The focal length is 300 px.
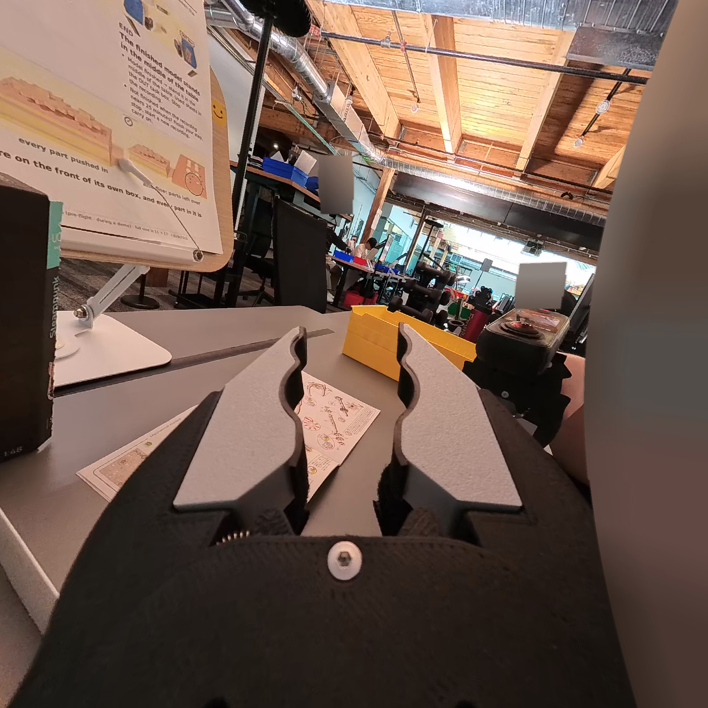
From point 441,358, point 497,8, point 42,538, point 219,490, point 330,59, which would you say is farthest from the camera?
point 330,59

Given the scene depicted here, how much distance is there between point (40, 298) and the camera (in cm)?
17.1

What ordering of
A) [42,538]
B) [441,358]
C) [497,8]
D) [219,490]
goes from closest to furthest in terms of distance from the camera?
[219,490] → [441,358] → [42,538] → [497,8]

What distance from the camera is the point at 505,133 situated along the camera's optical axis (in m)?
4.843

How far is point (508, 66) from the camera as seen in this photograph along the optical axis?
348.1 cm

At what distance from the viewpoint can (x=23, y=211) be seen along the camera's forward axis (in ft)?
0.490

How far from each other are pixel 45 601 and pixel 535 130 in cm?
533.3

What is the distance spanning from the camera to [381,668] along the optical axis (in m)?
0.040

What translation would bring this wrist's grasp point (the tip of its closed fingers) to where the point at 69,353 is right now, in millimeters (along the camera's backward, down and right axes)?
(-151, 14, -291)

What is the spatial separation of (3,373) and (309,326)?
0.577m

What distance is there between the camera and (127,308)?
2.142 meters

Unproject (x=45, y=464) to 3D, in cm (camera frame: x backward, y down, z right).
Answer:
(-20.1, 7.5, -20.8)

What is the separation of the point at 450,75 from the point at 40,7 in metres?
4.961

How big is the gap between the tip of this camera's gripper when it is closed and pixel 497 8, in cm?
293.5

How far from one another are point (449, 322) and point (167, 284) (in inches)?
106.43

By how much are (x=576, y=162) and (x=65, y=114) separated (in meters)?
6.792

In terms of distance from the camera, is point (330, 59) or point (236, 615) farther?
point (330, 59)

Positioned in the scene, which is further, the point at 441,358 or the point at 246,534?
the point at 441,358

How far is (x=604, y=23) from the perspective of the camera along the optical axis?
1.737m

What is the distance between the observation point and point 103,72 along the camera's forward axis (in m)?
0.242

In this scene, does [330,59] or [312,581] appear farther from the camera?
[330,59]

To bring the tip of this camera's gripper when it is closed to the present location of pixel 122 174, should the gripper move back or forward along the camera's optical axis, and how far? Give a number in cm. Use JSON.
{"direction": "forward", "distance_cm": 10.8}

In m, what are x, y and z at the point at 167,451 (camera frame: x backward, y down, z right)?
(-0.074, 0.024, -0.046)

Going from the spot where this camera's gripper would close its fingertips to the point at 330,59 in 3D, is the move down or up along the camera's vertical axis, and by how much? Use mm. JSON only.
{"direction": "up", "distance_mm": 4296}

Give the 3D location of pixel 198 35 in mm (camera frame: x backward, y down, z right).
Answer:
(-314, -336, -164)

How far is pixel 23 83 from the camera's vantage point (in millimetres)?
202

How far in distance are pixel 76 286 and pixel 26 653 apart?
9.484 ft
